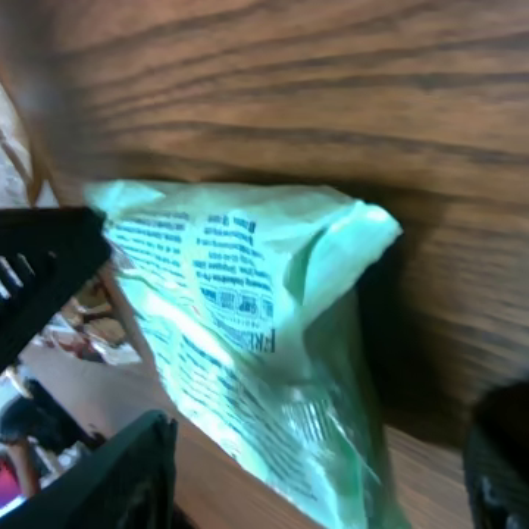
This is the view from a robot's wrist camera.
* **lateral correction for the teal packet:** left
* **camera-to-teal packet distance:** 8.0 cm
